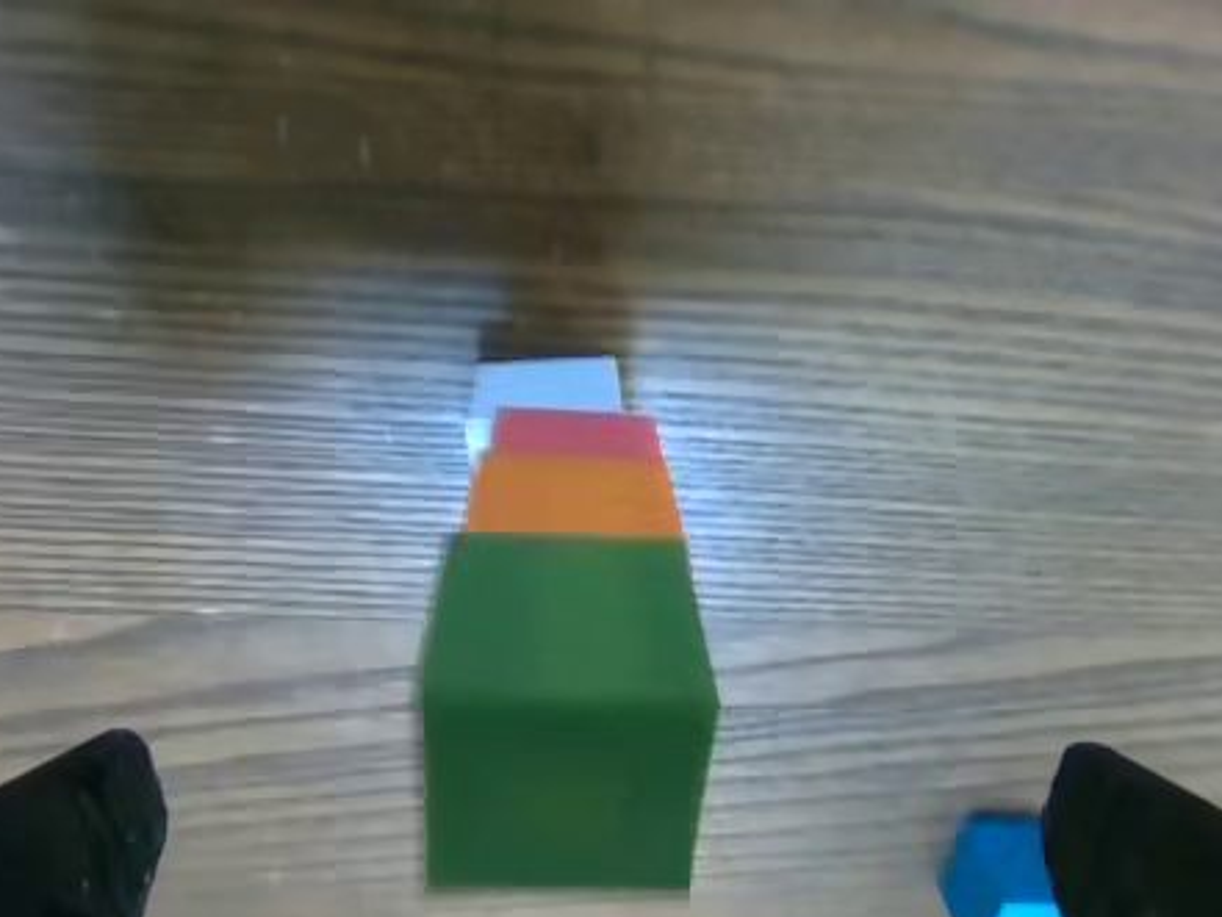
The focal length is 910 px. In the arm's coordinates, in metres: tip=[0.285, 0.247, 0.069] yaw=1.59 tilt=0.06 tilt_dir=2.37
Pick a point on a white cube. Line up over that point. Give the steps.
White cube: pixel (541, 386)
Where the gripper would land: (600, 786)
Offset right in the image ≈ -0.009 m
Offset up in the image ≈ 0.018 m
Image right, in the arm's axes = (cos(yaw), sin(yaw)) = (cos(1.59), sin(1.59)) = (-0.019, 1.000)
Image up, in the arm's axes = (-sin(yaw), cos(yaw)) = (-1.000, -0.019)
Move = offset right × image right + offset up × image up = -0.009 × (-0.019, 1.000) + 0.018 × (-1.000, -0.019) = (-0.018, -0.009) m
New position = tip + move = (0.285, 0.247) + (-0.018, -0.009) = (0.267, 0.238) m
Length of the move = √((-0.018)² + (-0.009)²) = 0.02012 m
Lined up already (within 0.02 m)? 0.02012 ≥ 0.02, so no
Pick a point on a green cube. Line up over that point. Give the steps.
Green cube: pixel (566, 707)
Where the gripper would land: (600, 786)
Offset right in the image ≈ -0.005 m
Offset up in the image ≈ 0.020 m
Image right, in the arm's axes = (cos(yaw), sin(yaw)) = (cos(1.59), sin(1.59)) = (-0.019, 1.000)
Image up, in the arm's axes = (-sin(yaw), cos(yaw)) = (-1.000, -0.019)
Move = offset right × image right + offset up × image up = -0.005 × (-0.019, 1.000) + 0.020 × (-1.000, -0.019) = (-0.020, -0.005) m
New position = tip + move = (0.285, 0.247) + (-0.020, -0.005) = (0.265, 0.242) m
Length of the move = √((-0.020)² + (-0.005)²) = 0.021 m
Lined up already (within 0.02 m)? 0.021 ≥ 0.02, so no
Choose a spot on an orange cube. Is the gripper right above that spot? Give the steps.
Orange cube: pixel (574, 497)
Where the gripper would land: (600, 786)
Offset right in the image ≈ -0.004 m
Offset up in the image ≈ 0.025 m
Image right, in the arm's axes = (cos(yaw), sin(yaw)) = (cos(1.59), sin(1.59)) = (-0.019, 1.000)
Image up, in the arm's axes = (-sin(yaw), cos(yaw)) = (-1.000, -0.019)
Move = offset right × image right + offset up × image up = -0.004 × (-0.019, 1.000) + 0.025 × (-1.000, -0.019) = (-0.025, -0.004) m
New position = tip + move = (0.285, 0.247) + (-0.025, -0.004) = (0.260, 0.243) m
Length of the move = √((-0.025)² + (-0.004)²) = 0.025 m
Lined up (within 0.02 m)? 0.025 ≥ 0.02, so no
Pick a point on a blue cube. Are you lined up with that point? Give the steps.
Blue cube: pixel (996, 893)
Where the gripper would land: (600, 786)
Offset right in the image ≈ 0.099 m
Offset up in the image ≈ -0.104 m
Image right, in the arm's axes = (cos(yaw), sin(yaw)) = (cos(1.59), sin(1.59)) = (-0.019, 1.000)
Image up, in the arm's axes = (-sin(yaw), cos(yaw)) = (-1.000, -0.019)
Move = offset right × image right + offset up × image up = 0.099 × (-0.019, 1.000) + (-0.104) × (-1.000, -0.019) = (0.102, 0.101) m
New position = tip + move = (0.285, 0.247) + (0.102, 0.101) = (0.387, 0.348) m
Length of the move = √(0.102² + 0.101²) = 0.144 m
Lined up (within 0.02 m)? 0.144 ≥ 0.02, so no
